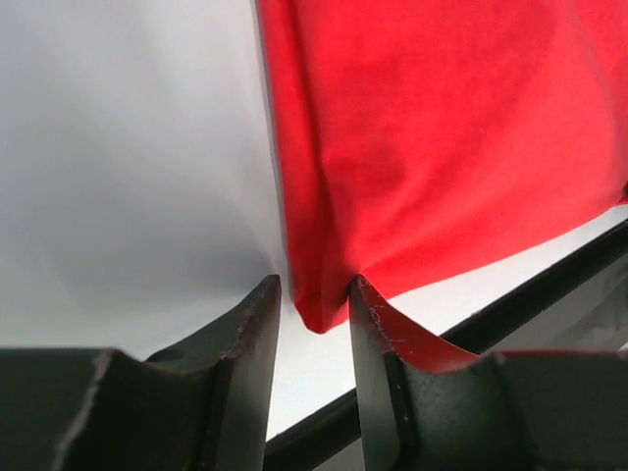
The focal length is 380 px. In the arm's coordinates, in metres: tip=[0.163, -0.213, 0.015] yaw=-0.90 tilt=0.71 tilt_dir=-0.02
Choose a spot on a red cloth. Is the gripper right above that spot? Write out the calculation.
Red cloth: pixel (449, 130)
Where the gripper would land: (305, 278)
Offset right in the picture ~ 0.065 m
Offset up in the picture ~ 0.054 m
Picture right, in the arm's axes = (cos(yaw), sin(yaw)) = (cos(-0.90), sin(-0.90)) = (0.622, -0.783)
Picture up, in the arm's axes = (-sin(yaw), cos(yaw)) = (0.783, 0.622)
Move = offset right * picture right + offset up * picture up = 0.065 * (0.622, -0.783) + 0.054 * (0.783, 0.622) = (0.083, -0.017) m
New position = tip + move = (0.163, -0.213) + (0.083, -0.017) = (0.246, -0.230) m
Distance to move = sqrt(0.083**2 + (-0.017)**2) = 0.085 m
Lined up (within 0.02 m)? 0.085 >= 0.02, so no
